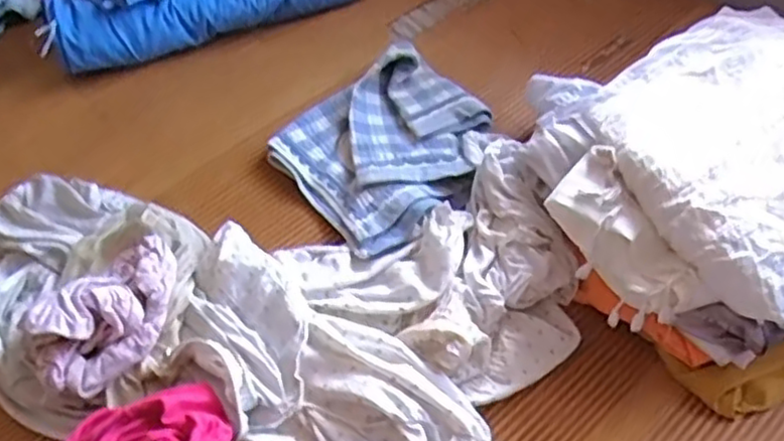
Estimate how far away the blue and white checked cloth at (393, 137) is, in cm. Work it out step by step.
Endpoints: (318, 212), (472, 94)
True size ~ 24.7 cm
Size in the image = sqrt((472 - 318)**2 + (212 - 94)**2) = 194 px
Focal length ~ 700 px
Distance from the camera = focal length * true size / size in the image = 700 * 24.7 / 194 = 89.1 cm
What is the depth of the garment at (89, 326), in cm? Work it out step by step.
Endpoints: (28, 352), (177, 267)
True size ~ 17.0 cm
Size in the image = sqrt((177 - 28)**2 + (352 - 267)**2) = 172 px
Distance from the camera = focal length * true size / size in the image = 700 * 17.0 / 172 = 69.2 cm
